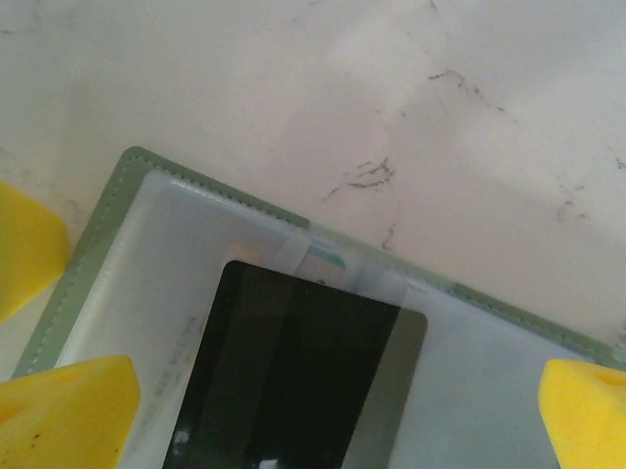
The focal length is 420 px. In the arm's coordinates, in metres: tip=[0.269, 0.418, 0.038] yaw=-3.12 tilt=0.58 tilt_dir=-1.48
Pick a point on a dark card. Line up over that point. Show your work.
Dark card: pixel (306, 364)
Going straight down, the gripper lands at: (342, 364)
Error right in the picture: about -0.009 m
Error up in the picture: about -0.001 m
Picture right, in the arm's axes = (cos(yaw), sin(yaw)) = (cos(-3.12), sin(-3.12)) = (-1.000, -0.022)
Picture up, in the arm's axes = (-sin(yaw), cos(yaw)) = (0.022, -1.000)
Move = error right * picture right + error up * picture up = -0.009 * (-1.000, -0.022) + (-0.001) * (0.022, -1.000) = (0.009, 0.001) m
Target = tip + move = (0.269, 0.418) + (0.009, 0.001) = (0.278, 0.419) m
Distance to move = sqrt(0.009^2 + 0.001^2) = 0.009 m
Already lined up (within 0.02 m)? 0.009 < 0.02, so yes
